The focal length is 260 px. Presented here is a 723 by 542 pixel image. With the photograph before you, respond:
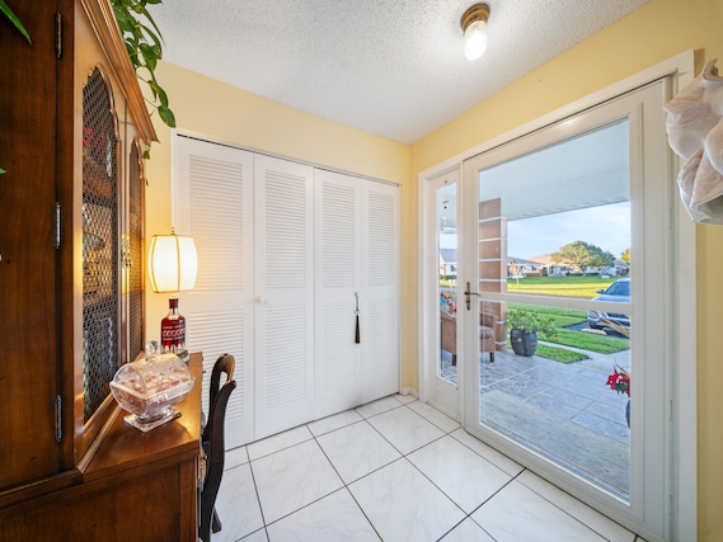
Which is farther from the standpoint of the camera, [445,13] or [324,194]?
[324,194]

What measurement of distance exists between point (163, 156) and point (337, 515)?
91.3 inches

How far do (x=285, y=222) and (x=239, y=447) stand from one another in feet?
5.58

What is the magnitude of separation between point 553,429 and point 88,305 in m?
2.46

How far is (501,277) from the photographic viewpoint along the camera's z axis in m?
2.00

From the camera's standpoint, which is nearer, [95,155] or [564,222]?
[95,155]

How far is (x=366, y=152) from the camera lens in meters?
2.42

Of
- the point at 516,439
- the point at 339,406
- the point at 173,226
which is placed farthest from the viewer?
the point at 339,406

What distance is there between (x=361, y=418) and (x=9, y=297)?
2.25 metres

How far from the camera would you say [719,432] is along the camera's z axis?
1198 millimetres

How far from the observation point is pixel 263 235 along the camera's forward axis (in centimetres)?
189

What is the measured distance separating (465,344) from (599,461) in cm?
92

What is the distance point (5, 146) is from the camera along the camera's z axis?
0.44 metres

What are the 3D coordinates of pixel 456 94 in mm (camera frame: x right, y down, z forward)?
(685, -1311, 1959)

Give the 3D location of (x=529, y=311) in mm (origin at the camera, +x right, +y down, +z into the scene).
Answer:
(1148, 283, 1885)

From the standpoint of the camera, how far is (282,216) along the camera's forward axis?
1.98 metres

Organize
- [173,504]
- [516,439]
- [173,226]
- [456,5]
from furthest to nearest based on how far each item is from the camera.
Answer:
[516,439] → [173,226] → [456,5] → [173,504]

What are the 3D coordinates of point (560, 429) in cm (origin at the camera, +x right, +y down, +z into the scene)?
(125, 101, 174)

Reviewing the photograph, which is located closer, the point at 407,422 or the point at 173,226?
the point at 173,226

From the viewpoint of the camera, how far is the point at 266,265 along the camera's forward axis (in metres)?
1.91

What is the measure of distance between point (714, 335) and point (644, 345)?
0.75 feet

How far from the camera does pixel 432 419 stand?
2.25m

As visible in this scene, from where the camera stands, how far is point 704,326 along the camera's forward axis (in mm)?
1233
